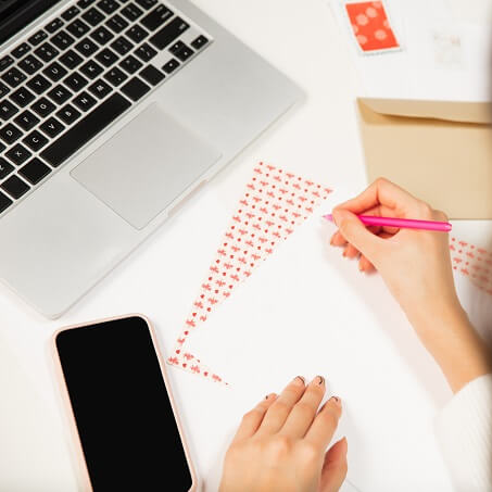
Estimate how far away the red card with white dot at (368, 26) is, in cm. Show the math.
Opposite edges: (361, 1), (381, 51)
Actual span ≈ 6.2 cm
Span in the image = sqrt((381 - 361)^2 + (51 - 1)^2) = 54 px
Focal length ≈ 690 px
Distance from the camera = focal length * actual span / span in the image = 690 * 6.2 / 54 = 79.2 cm
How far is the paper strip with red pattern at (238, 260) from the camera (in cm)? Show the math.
Opposite edges: (296, 173), (203, 377)
Actual span ≈ 21.7 cm
Span in the image = sqrt((296 - 203)^2 + (377 - 173)^2) = 224 px
Distance from the camera = focal length * actual span / span in the image = 690 * 21.7 / 224 = 66.8 cm
